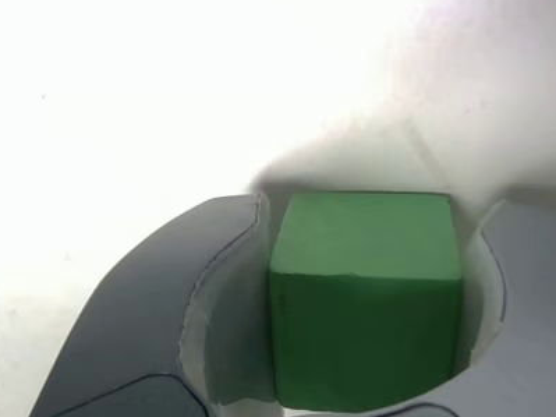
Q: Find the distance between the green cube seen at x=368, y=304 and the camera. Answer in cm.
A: 11.2 centimetres.
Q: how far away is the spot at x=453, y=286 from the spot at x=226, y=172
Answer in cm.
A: 7.1 centimetres.
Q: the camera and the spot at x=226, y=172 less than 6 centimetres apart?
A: No.
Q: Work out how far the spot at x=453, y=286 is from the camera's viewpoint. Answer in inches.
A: 4.2 inches.
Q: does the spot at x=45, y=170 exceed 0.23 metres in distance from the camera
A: No.
